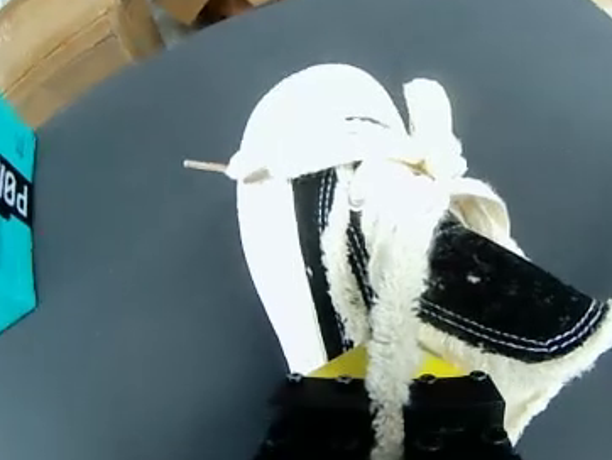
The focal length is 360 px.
- How far back from the lens is point column 168, row 169 in inches? Return JSON.
- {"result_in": 11.9}
- Point column 117, row 428 or point column 163, row 75: which one is nearer the camera? Return JSON.
- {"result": "point column 117, row 428"}
- Please report how much more distance separates the camera from point column 217, row 7 than from point column 114, row 323. Answer in inches. Return JSON.
- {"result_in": 44.9}
- Where along the depth axis is point column 448, row 435, counting from the camera in inches? Return JSON.
- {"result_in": 2.6}
- Guess how far point column 134, row 205 is from the lens. Answer in inches. Return JSON.
- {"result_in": 11.6}
- Could you tell me how far apart point column 134, row 205 and point column 217, row 7 really are in inches? Return JSON.
- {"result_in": 59.4}
